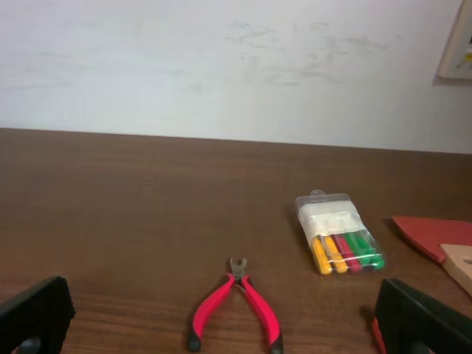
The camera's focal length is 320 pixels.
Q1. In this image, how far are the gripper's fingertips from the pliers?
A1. 8.8 in

